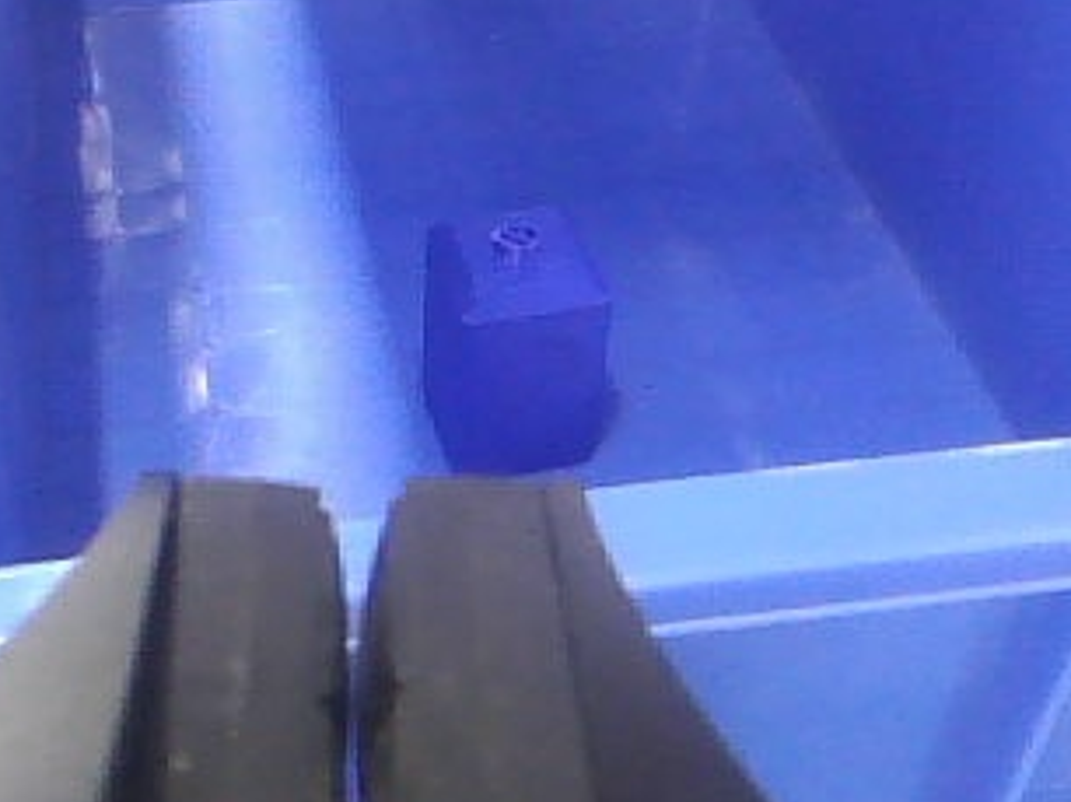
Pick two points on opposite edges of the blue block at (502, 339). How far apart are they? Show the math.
Actual size ≈ 5.6 cm
Edge pixels: (425, 339), (607, 339)
Size in the image = 607 - 425 = 182 px
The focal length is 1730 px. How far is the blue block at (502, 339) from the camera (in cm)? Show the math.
Distance = focal length * actual size / size in the image = 1730 * 5.6 / 182 = 53.2 cm
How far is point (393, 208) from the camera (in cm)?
64.6
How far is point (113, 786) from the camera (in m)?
0.08
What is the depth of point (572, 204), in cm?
64.6
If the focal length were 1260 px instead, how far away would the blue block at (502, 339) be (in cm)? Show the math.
Distance = focal length * actual size / size in the image = 1260 * 5.6 / 182 = 38.8 cm
